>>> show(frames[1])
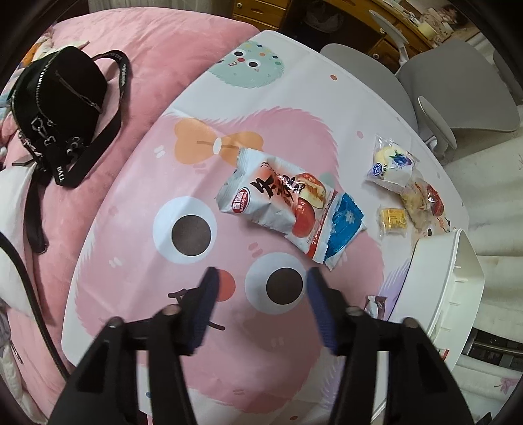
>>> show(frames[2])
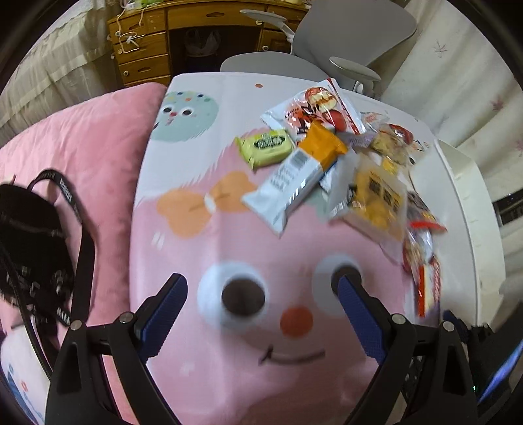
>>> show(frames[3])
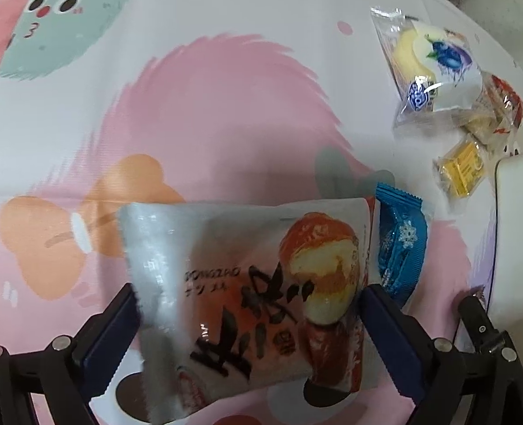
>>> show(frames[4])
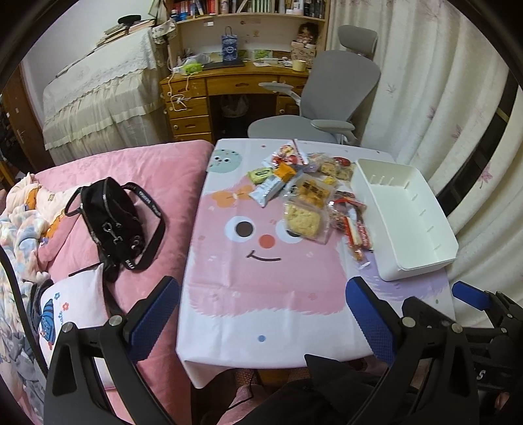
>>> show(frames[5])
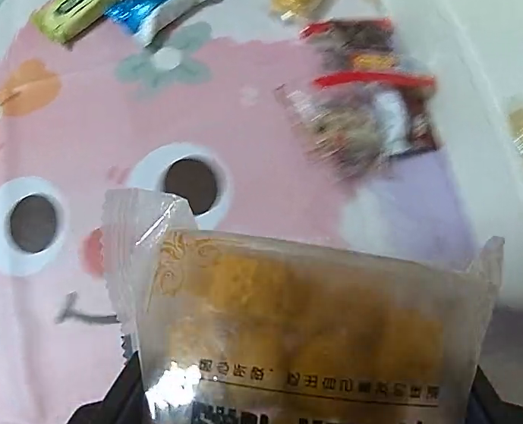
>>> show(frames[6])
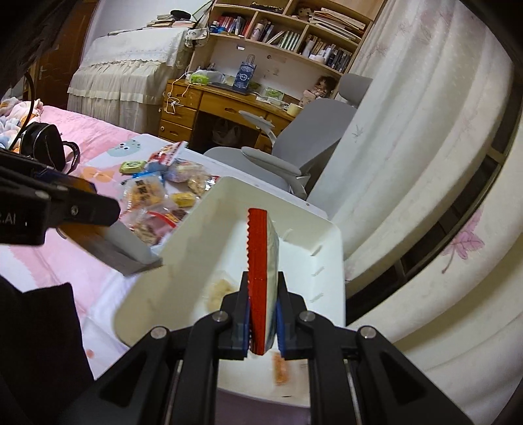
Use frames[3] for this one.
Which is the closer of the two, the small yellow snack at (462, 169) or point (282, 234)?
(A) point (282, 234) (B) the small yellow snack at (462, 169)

A

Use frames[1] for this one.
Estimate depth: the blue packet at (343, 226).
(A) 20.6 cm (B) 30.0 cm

A

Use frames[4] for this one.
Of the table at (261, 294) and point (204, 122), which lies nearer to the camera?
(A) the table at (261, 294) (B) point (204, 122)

A

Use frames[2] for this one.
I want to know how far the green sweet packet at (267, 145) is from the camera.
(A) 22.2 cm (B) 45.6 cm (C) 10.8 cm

A

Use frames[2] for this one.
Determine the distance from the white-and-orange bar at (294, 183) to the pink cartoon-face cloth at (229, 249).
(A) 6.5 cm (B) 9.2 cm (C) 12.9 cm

B

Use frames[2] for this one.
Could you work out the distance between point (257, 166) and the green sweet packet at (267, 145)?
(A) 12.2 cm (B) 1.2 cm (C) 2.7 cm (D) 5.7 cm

C

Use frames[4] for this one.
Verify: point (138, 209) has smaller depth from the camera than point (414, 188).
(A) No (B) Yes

A

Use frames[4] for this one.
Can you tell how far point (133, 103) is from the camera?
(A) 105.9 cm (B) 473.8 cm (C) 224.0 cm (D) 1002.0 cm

A

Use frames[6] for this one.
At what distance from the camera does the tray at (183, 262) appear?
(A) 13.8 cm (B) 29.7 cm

B

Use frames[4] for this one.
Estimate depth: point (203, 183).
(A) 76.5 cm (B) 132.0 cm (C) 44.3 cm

A

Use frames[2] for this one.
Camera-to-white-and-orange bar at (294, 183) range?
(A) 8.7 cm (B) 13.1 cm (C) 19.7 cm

C

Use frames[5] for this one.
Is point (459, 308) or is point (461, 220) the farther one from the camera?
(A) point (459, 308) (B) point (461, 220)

B

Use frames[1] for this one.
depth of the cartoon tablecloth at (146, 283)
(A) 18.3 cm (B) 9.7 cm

A

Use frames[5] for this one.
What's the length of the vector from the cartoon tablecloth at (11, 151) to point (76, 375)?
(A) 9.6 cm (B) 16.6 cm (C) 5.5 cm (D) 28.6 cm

B

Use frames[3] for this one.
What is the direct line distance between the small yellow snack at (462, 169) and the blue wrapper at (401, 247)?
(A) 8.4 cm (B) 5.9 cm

A

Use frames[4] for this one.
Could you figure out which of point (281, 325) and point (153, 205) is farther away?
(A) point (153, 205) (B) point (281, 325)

A

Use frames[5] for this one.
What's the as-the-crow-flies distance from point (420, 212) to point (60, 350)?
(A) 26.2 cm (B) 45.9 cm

A

